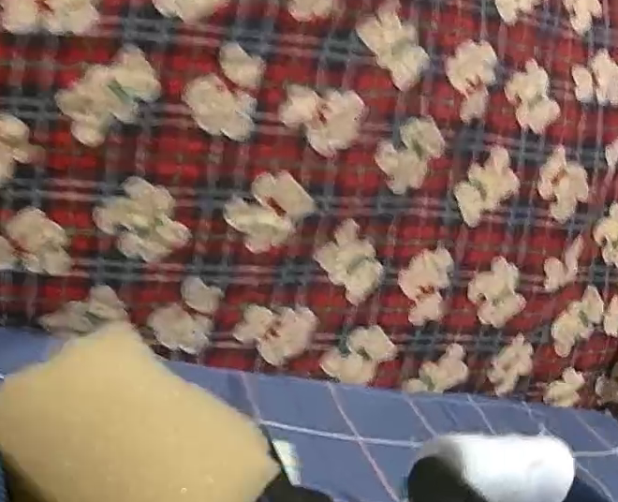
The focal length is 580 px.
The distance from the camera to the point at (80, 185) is 433 mm.
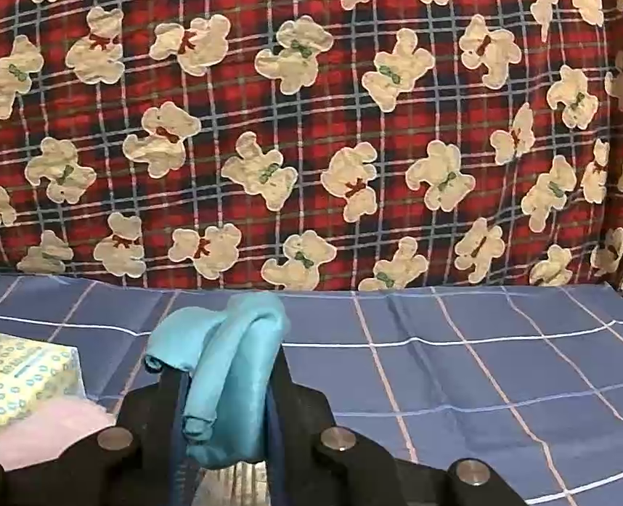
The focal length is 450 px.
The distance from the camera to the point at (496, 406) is 283 mm.
